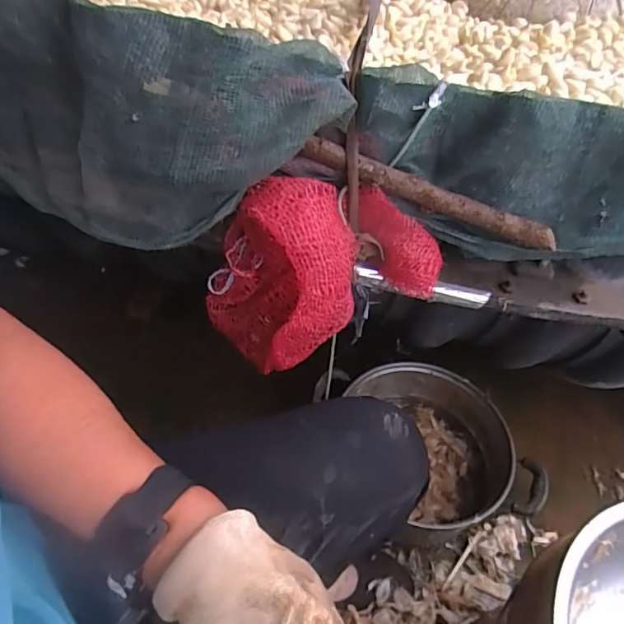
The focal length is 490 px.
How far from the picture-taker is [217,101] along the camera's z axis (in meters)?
0.417

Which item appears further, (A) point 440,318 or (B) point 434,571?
(B) point 434,571

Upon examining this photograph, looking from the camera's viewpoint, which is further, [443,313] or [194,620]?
[443,313]

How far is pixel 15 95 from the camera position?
1.656ft

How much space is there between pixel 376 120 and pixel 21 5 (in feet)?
1.164

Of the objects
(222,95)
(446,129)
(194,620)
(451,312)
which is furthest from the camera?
(451,312)

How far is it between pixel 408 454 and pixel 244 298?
0.767ft

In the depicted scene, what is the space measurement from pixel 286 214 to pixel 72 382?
0.226m

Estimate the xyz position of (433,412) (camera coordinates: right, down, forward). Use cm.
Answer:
(22.4, 18.6, 89.7)

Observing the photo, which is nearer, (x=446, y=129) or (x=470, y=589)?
(x=446, y=129)

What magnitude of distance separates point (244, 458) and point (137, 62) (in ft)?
1.186

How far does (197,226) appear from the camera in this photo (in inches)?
18.71

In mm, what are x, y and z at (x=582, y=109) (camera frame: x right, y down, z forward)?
(252, -189, 453)

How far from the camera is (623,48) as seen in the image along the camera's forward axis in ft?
2.357

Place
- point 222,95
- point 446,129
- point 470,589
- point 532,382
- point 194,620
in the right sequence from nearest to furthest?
point 194,620 → point 222,95 → point 446,129 → point 470,589 → point 532,382

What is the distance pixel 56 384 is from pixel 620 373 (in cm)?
72.5

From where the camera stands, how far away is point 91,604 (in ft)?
0.974

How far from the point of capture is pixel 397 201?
505mm

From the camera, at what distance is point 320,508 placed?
393mm

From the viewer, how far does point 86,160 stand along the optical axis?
472 mm

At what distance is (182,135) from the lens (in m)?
0.417

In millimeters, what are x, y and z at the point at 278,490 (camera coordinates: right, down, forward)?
(-27, 144, 392)

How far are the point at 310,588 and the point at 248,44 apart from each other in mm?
440
